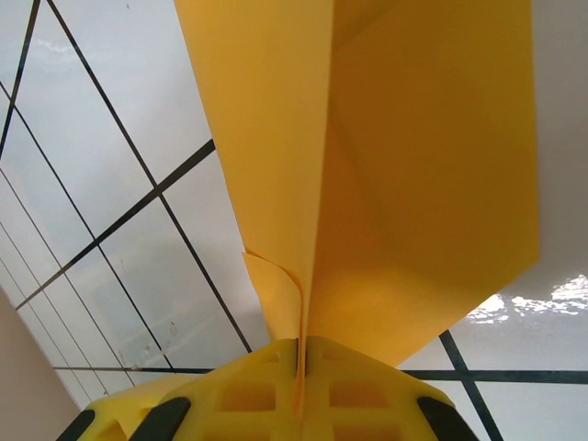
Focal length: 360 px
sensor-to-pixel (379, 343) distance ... 11.5 centimetres
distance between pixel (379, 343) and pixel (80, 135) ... 17.9 centimetres
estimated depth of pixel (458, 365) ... 10.7 centimetres
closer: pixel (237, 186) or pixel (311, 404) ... pixel (311, 404)
